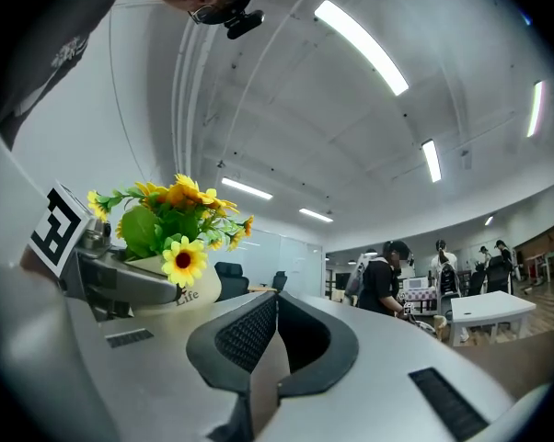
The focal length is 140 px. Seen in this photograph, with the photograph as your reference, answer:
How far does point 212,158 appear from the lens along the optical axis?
3.322m

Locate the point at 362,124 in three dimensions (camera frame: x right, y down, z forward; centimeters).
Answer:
(168.5, -194.4, 216.8)

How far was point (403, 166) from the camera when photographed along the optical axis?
273.4cm

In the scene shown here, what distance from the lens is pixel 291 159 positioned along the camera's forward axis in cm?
344.3

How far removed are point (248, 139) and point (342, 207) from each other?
4229mm

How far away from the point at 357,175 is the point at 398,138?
1486mm

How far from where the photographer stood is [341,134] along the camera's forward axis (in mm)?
2516

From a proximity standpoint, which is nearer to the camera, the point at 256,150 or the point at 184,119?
the point at 184,119

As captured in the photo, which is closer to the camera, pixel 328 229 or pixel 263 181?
pixel 263 181

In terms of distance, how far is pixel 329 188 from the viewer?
4301mm

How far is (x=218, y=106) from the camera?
7.268 ft

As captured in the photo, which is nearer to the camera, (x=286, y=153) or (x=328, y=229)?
(x=286, y=153)

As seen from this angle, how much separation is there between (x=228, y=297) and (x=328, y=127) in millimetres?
3414

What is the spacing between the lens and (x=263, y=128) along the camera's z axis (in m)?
2.688

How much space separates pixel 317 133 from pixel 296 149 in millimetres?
647

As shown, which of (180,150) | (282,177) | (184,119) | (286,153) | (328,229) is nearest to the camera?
(184,119)

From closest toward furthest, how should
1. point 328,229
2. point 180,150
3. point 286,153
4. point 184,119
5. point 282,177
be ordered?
point 184,119 → point 180,150 → point 286,153 → point 282,177 → point 328,229

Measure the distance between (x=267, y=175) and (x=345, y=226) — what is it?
3668 mm

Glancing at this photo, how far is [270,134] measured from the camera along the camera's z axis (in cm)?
283.4

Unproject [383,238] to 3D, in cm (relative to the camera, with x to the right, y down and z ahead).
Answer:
(347.1, 57.7, 383.8)

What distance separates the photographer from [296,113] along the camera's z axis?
7.518 feet

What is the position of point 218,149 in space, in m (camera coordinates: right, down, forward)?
(-1.568, -1.909, 3.329)

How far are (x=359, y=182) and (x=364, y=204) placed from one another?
4.205 feet
